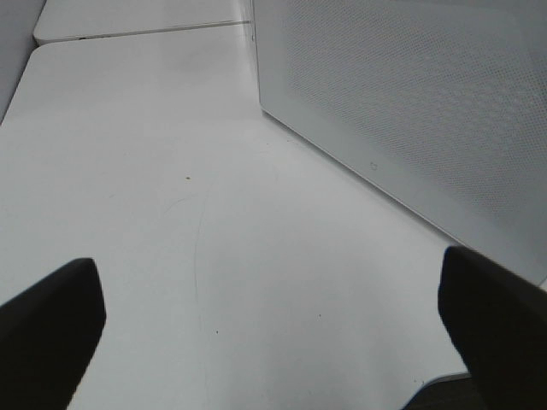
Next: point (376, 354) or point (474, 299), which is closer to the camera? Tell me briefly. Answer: Should be point (474, 299).
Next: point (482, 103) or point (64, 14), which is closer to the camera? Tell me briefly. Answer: Should be point (482, 103).
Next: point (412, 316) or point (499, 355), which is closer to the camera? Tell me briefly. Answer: Should be point (499, 355).
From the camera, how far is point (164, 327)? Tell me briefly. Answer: 36.4 cm, roughly.
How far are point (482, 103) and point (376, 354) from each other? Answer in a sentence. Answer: That's roughly 20.5 cm.
